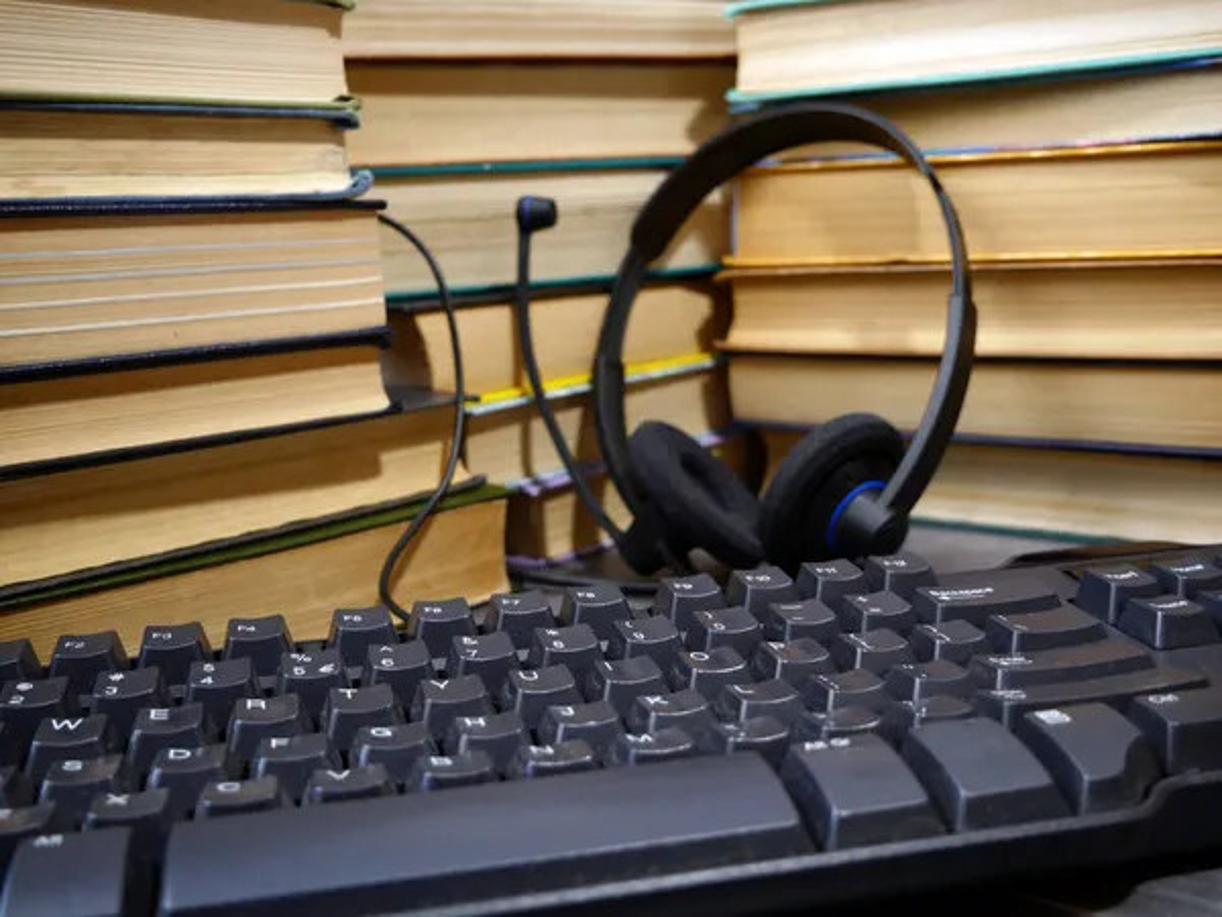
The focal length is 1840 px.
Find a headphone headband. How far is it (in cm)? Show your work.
Location: (685, 204)
Opposite edges: (669, 176), (950, 441)
Span in pixels = sqrt((950 - 669)^2 + (441 - 176)^2) = 386 px
Physical span ≈ 14.0 cm
Depth = focal length * physical span / span in pixels = 1840 * 14.0 / 386 = 66.7 cm
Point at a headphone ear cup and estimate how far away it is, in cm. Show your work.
Location: (823, 486)
Opposite edges: (766, 555), (880, 418)
Span in pixels = sqrt((880 - 766)^2 + (555 - 418)^2) = 178 px
Physical span ≈ 5.8 cm
Depth = focal length * physical span / span in pixels = 1840 * 5.8 / 178 = 60.0 cm
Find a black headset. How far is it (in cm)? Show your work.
Location: (827, 463)
Opposite edges: (754, 117), (758, 561)
Span in pixels = sqrt((758 - 754)^2 + (561 - 117)^2) = 444 px
Physical span ≈ 15.3 cm
Depth = focal length * physical span / span in pixels = 1840 * 15.3 / 444 = 63.4 cm
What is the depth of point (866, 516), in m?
0.597
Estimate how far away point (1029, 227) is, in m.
0.663
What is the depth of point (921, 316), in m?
0.693
